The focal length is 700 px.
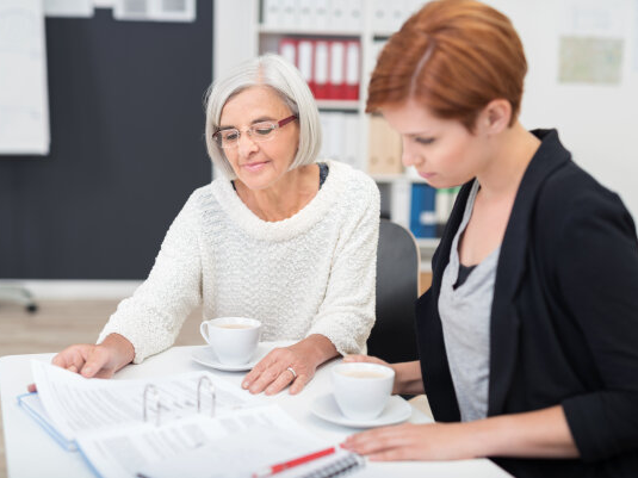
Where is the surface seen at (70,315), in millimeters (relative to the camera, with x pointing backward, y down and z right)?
(-4133, 450, -1463)

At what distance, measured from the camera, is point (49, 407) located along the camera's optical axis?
0.91 metres

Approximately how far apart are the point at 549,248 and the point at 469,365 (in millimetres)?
251

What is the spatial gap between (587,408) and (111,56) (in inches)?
165

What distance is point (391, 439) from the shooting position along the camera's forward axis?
0.84 meters

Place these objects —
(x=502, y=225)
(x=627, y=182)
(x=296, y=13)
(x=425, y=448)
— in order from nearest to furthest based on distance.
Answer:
(x=425, y=448)
(x=502, y=225)
(x=296, y=13)
(x=627, y=182)

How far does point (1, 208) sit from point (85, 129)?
2.39ft

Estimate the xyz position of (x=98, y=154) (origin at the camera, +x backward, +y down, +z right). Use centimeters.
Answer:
(-454, -55, -143)

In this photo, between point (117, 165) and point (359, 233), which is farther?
point (117, 165)

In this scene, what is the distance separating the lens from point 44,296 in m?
4.58

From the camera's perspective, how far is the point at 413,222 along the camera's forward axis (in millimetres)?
4214

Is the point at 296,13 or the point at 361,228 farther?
the point at 296,13

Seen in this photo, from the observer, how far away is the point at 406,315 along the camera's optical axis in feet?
5.71

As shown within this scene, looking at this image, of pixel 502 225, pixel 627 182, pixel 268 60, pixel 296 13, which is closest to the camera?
pixel 502 225

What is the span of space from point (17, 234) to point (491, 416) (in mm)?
4170

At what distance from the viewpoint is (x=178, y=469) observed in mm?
745

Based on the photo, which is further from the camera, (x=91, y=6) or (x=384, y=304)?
(x=91, y=6)

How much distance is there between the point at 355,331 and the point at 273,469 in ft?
2.24

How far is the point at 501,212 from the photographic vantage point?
1.05m

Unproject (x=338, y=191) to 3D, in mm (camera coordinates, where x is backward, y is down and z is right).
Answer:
(-1632, -111, 44)

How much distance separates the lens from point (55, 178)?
14.8 ft

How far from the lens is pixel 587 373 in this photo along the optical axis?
35.4 inches

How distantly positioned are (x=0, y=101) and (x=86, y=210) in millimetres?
869
